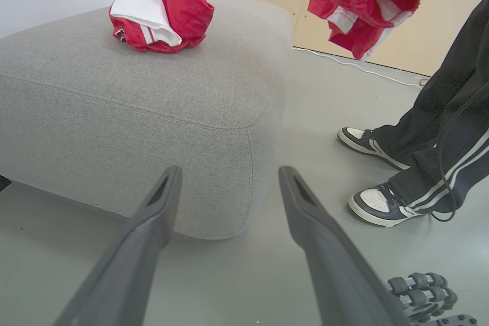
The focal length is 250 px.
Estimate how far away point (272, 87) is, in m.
0.438
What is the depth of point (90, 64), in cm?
35.1
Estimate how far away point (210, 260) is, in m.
0.502
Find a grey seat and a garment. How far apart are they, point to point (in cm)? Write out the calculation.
Grey seat: at (91, 112), depth ≈ 32.8 cm
Garment: at (160, 12), depth ≈ 36.7 cm
Offset across the image ≈ 17.6 cm
Depth offset = 36.7 - 32.8 = 3.9 cm
Total distance = √(offset across the image² + depth offset²) = √(17.6² + 3.9²) = 18.0 cm
